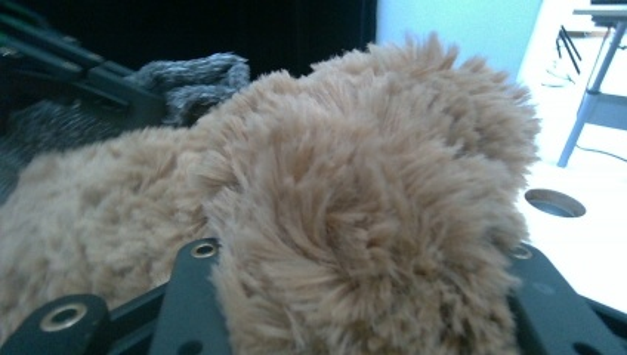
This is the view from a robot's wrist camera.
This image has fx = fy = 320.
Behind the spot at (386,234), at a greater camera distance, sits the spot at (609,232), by 20.9cm.
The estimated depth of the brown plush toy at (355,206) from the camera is 6.7cm.
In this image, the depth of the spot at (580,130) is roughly 146.5cm.
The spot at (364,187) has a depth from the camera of 6.8cm.
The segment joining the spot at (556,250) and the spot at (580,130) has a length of 161.7cm.
